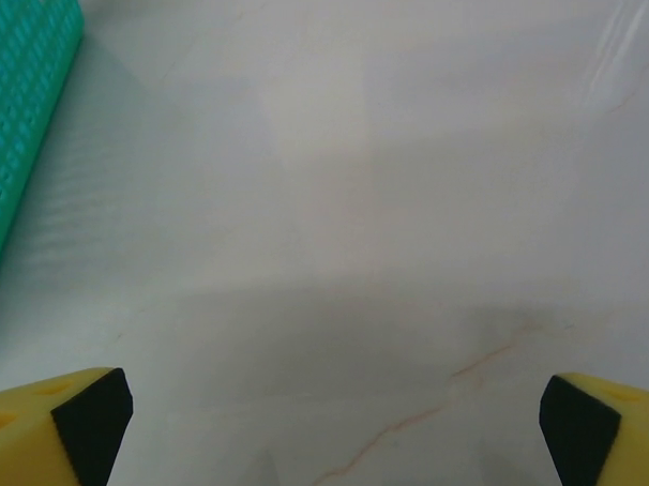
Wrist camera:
**how far away is the surface at (438, 271) from the camera in this shot
Give it in mm.**
159 mm.

**Which is farther away in this picture, the surface at (287, 152) or the surface at (527, 294)?**
The surface at (287, 152).

**What distance separates the surface at (437, 438) from the camera in mm?**
129 mm.

**What's the z-distance of the surface at (304, 357) from the camera in mm?**
149 mm.

**distance from camera to the surface at (33, 292) in mm?**
182 mm.

**Kindly provide the distance between the surface at (438, 271) and the surface at (304, 357). Give it in mm.**
59 mm.

**Depth to the surface at (499, 47), please. Give it in mm.**
226 mm.

